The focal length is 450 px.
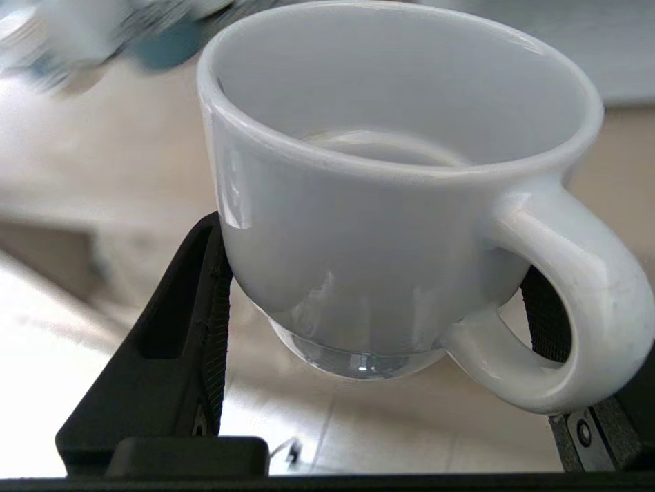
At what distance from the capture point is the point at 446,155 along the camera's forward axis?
0.14 metres

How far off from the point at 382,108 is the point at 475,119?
0.090ft

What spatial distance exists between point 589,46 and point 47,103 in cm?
76.2

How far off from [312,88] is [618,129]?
35.6cm

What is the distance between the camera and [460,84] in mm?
124

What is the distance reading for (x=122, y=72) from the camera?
0.72 metres

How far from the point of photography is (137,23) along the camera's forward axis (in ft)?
2.26

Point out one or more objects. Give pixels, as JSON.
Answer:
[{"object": "cup", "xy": [391, 197]}]

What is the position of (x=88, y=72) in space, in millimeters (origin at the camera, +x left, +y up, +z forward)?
(390, 284, 748)

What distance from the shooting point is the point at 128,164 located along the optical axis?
0.56 metres

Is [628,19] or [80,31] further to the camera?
[80,31]

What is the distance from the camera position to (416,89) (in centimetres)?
13.0

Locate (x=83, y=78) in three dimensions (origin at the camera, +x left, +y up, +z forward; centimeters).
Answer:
(40.0, 27.5, 75.0)

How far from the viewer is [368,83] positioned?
0.13m

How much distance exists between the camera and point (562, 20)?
398 millimetres

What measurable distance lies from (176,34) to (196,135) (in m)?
0.19

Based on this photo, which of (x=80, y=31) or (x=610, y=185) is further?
(x=80, y=31)

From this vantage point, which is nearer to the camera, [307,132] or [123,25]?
[307,132]
